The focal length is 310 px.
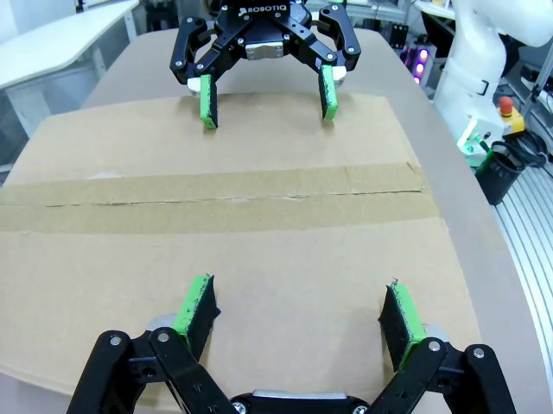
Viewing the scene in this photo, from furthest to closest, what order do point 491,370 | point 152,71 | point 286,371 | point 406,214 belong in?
point 152,71, point 406,214, point 286,371, point 491,370

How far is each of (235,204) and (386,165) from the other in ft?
0.376

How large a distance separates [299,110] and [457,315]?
20.8cm

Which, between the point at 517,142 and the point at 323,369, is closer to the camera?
the point at 323,369

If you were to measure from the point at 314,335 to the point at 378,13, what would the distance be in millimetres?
1301

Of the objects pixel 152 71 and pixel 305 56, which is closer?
pixel 305 56

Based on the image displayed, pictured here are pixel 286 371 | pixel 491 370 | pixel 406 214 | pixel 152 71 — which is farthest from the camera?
pixel 152 71

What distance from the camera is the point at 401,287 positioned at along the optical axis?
0.133m

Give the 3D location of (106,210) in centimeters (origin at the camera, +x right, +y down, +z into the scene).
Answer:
(-12.0, -0.9, 18.9)

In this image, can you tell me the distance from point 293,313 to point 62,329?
131mm

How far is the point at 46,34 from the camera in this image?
0.713 m

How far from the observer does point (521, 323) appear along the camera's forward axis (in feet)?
0.736

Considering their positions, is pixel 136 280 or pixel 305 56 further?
pixel 305 56

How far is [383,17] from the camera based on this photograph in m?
1.028

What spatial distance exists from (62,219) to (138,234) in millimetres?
68

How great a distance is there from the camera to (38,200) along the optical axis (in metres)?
0.194

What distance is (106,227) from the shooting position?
0.181 m

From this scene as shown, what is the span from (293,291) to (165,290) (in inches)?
2.70

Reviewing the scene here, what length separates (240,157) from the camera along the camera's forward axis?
0.221 m

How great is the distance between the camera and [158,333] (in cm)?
9.7

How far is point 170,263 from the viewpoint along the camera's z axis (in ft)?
0.549

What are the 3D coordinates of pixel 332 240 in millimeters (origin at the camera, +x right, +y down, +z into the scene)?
(29, 10, 179)

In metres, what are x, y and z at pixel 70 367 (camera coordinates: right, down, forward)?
(-0.113, 0.077, 0.126)
